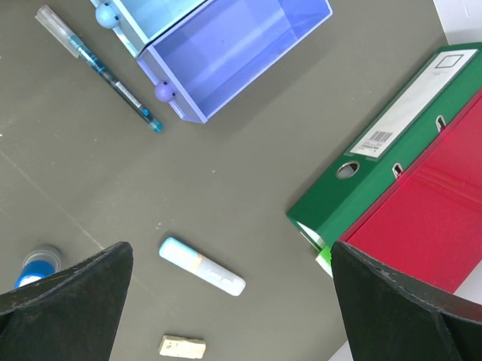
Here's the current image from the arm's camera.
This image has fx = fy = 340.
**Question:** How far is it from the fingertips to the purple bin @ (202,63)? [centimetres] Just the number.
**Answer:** 26.0

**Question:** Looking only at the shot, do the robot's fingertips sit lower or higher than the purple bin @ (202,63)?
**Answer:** lower

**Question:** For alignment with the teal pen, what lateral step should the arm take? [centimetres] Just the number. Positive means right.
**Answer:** -16.5

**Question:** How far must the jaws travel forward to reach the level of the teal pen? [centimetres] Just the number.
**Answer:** 23.3

